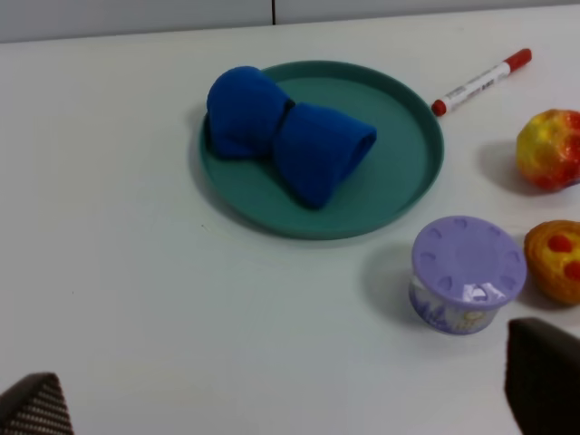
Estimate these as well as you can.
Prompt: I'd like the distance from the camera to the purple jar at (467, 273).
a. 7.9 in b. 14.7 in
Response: b. 14.7 in

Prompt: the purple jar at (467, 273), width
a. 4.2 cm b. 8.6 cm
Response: b. 8.6 cm

